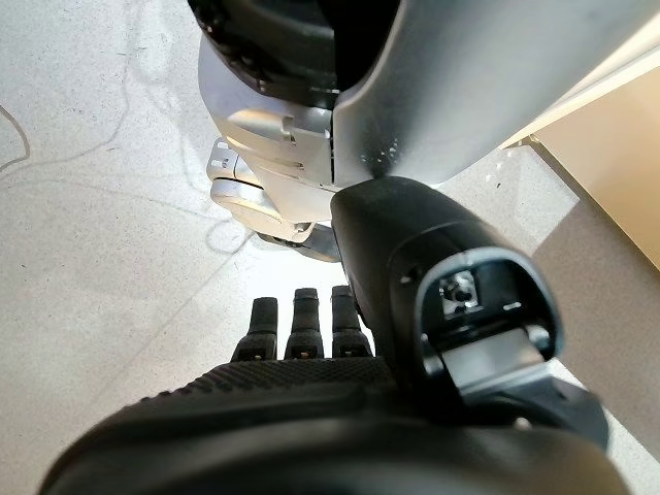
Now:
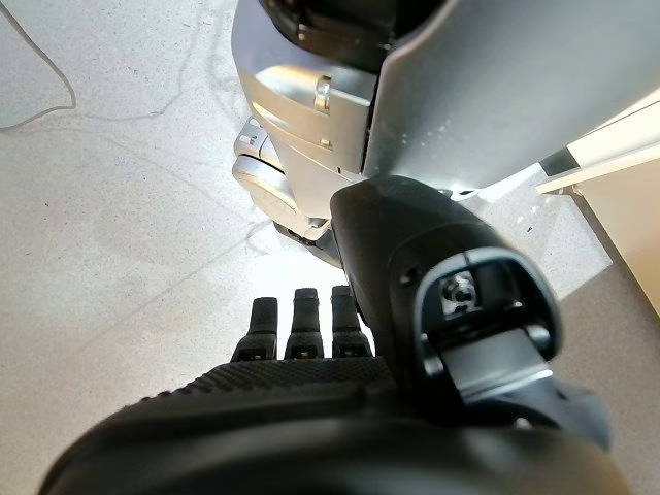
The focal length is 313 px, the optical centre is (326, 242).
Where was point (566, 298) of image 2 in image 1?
[545, 241]
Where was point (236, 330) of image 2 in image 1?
hidden
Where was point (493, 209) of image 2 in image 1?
[461, 173]
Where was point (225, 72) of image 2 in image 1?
[172, 93]
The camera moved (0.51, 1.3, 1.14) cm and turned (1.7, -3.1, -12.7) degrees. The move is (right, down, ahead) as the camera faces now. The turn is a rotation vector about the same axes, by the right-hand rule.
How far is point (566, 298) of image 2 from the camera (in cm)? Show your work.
In image 1: (545, 241)
Lens distortion: small
Corrected for the turn = (545, 241) rotated by (-1.7, 3.1, 12.7) degrees = (565, 303)
Shift in y = 303 - 298 = 5 px, too small to triangulate
Depth ≈ 71.3 cm
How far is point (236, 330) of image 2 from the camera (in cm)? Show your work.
In image 1: hidden, so can't triangulate
Depth ≈ 62.8 cm
